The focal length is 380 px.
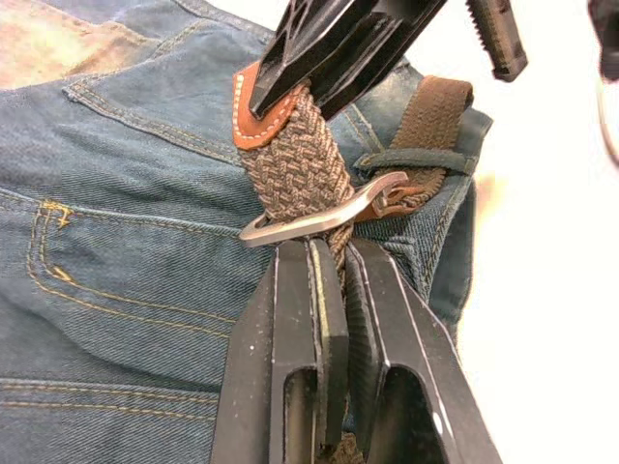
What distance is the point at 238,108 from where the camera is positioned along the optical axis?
0.381 feet

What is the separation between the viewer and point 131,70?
244 mm

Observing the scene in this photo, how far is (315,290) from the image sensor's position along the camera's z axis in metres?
0.07

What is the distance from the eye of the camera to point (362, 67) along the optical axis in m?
0.10

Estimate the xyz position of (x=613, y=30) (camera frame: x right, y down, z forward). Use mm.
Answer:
(97, -63, 119)

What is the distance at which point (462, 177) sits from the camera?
162 millimetres

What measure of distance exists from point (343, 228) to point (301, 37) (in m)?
0.05

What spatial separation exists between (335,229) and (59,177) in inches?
5.51

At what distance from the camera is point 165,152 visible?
190 mm

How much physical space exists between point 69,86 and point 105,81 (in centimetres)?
2.0

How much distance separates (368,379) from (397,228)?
0.07 metres

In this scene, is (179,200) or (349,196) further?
(179,200)

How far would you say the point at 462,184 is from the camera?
15.7 cm

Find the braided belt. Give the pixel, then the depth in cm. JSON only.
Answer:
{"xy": [295, 168], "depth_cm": 10.0}

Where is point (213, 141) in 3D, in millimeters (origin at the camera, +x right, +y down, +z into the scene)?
(-51, -47, 203)

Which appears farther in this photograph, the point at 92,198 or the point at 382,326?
the point at 92,198

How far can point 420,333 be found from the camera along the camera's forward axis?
0.206 ft

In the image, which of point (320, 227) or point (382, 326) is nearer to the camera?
point (382, 326)
